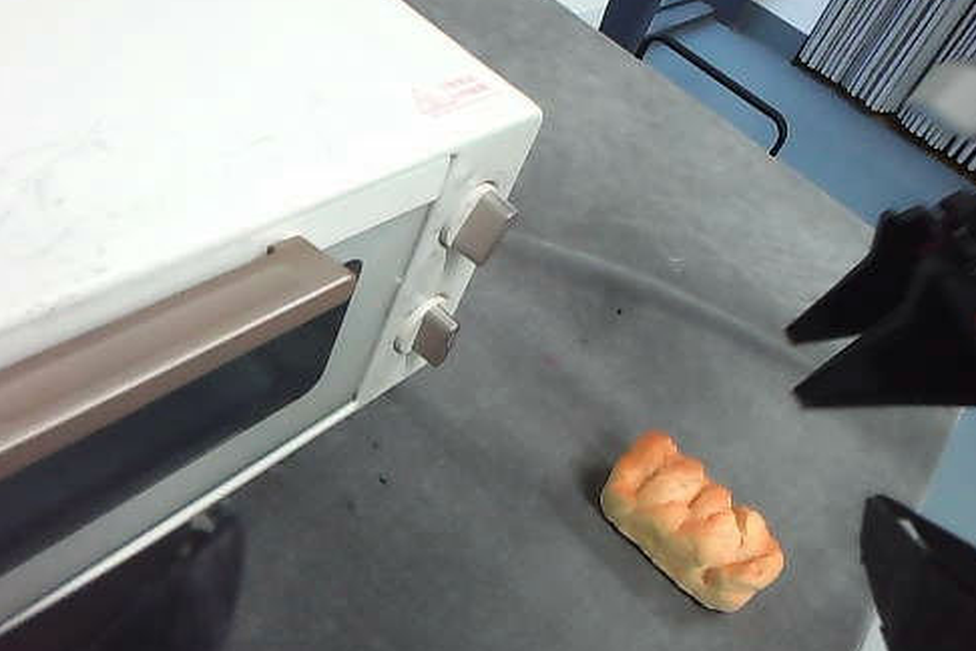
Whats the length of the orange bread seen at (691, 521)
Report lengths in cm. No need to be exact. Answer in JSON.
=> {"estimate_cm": 10}
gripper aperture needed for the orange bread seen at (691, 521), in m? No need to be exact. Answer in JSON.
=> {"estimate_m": 0.06}
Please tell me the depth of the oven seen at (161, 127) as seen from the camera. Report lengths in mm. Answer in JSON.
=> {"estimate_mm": 297}
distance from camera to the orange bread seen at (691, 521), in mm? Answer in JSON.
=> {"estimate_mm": 492}
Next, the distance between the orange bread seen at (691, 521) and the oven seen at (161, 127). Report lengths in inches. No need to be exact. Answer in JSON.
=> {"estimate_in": 13}
